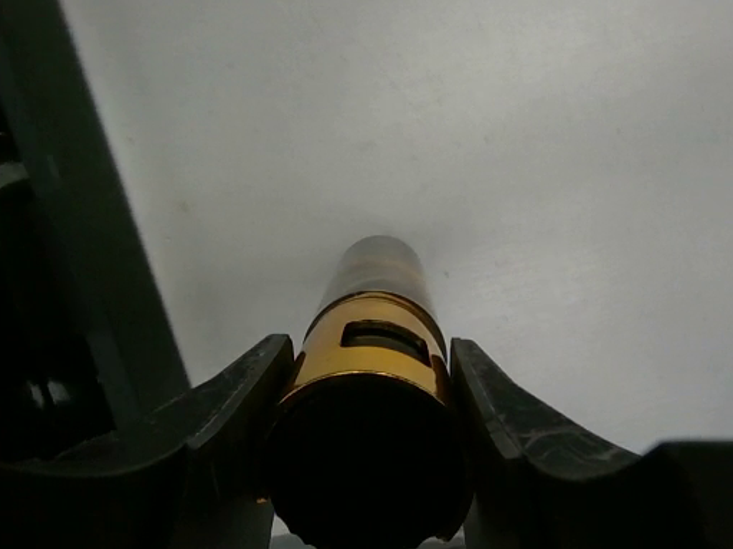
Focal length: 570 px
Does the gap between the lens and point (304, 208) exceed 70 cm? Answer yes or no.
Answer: no
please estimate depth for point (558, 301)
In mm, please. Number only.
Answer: 297
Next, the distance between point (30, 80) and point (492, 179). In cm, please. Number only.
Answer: 21.9
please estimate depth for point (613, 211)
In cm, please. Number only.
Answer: 28.5
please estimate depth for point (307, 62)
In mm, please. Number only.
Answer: 288
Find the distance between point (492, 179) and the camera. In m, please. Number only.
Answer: 0.289
